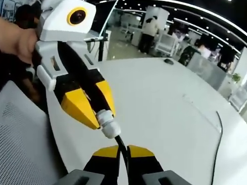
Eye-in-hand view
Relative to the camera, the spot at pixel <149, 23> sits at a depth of 280.3 centimetres.
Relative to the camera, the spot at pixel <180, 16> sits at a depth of 380.1 centimetres.
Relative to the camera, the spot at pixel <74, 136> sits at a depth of 24.8 centimetres.
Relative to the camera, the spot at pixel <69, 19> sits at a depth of 9.4 centimetres.
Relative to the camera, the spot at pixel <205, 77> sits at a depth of 84.2 centimetres.
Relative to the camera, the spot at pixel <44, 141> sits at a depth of 20.3 centimetres.
